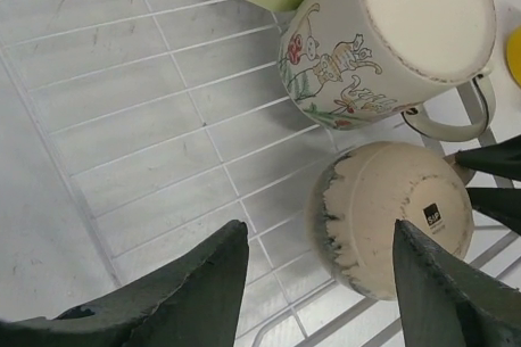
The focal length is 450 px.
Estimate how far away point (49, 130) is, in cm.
28.4
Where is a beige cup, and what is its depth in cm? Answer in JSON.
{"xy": [386, 222], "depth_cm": 25.1}
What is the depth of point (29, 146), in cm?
27.8
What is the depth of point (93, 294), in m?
0.283
